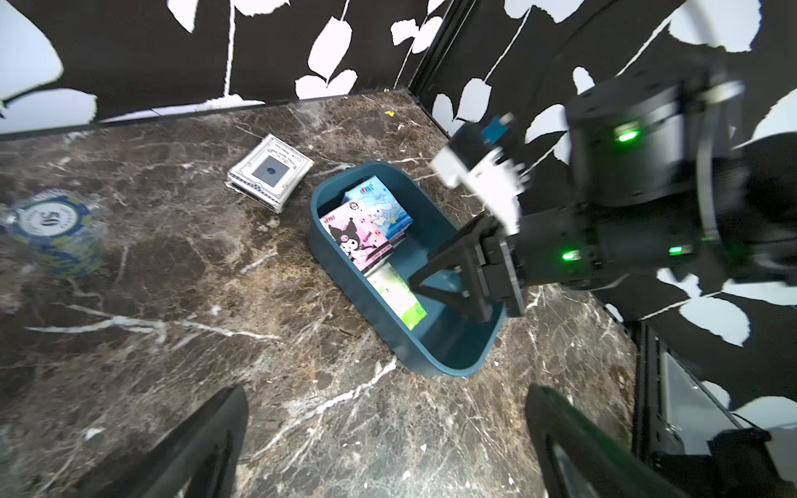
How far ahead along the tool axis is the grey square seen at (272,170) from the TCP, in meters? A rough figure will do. Approx. 0.28 meters.
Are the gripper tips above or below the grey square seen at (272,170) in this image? The gripper tips appear below the grey square seen at (272,170) in the image.
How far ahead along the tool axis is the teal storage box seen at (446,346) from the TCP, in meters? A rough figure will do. Approx. 0.19 meters.
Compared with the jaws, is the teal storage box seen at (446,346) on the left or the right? The answer is right.
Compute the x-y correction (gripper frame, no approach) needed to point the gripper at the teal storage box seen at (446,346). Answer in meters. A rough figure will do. Move the gripper 0.07 meters right and 0.18 meters down.
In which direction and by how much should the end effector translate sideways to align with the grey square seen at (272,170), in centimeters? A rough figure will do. Close to 15 centimeters left.
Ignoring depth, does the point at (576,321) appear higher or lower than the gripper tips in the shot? The point at (576,321) is higher in the shot.
